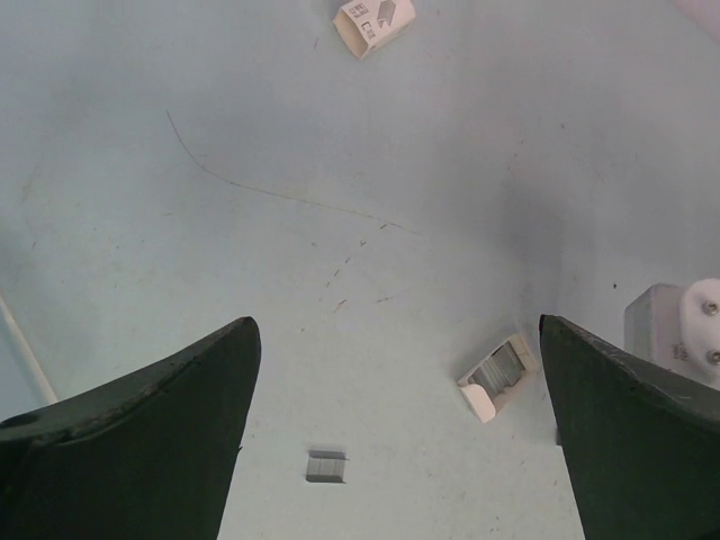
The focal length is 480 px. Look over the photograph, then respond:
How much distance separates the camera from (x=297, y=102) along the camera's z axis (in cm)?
30.5

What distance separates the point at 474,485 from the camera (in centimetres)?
31.0

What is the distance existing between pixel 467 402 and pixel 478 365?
1.02 inches

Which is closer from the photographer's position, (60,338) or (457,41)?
(60,338)

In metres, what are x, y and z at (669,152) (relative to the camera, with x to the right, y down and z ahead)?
(0.329, -0.125, 0.483)

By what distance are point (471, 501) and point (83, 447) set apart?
29.0cm

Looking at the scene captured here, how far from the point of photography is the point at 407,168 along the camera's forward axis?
33.3cm

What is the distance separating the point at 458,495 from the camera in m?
0.304

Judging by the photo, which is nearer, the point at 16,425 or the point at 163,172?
the point at 16,425

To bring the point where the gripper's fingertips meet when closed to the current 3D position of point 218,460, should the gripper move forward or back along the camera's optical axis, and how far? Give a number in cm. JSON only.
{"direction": "back", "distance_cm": 2.9}

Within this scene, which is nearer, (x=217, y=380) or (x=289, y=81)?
(x=217, y=380)

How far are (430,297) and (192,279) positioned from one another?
0.148 m

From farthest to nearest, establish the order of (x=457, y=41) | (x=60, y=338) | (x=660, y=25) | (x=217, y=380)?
(x=660, y=25), (x=457, y=41), (x=60, y=338), (x=217, y=380)

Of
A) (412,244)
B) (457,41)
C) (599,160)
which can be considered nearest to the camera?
(412,244)

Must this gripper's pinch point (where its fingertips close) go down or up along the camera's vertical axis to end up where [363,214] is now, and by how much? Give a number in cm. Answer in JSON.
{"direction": "up", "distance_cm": 5.4}

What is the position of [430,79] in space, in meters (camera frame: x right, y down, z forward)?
(0.053, -0.142, 0.356)

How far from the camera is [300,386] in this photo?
27.5 cm

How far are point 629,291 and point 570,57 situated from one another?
8.83 inches

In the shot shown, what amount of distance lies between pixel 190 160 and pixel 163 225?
0.040 m

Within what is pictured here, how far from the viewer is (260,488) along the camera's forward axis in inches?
10.09

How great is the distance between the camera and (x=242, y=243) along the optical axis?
0.275 m

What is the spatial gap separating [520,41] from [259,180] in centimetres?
27.4

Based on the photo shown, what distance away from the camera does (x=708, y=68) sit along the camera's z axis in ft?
1.817

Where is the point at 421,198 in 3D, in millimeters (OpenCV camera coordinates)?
(43, -49, 332)

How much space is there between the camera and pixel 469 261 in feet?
1.118

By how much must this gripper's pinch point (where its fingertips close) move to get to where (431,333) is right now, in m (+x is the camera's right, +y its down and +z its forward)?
(0.035, 0.024, 0.168)

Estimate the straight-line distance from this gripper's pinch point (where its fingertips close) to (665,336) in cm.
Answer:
10.4
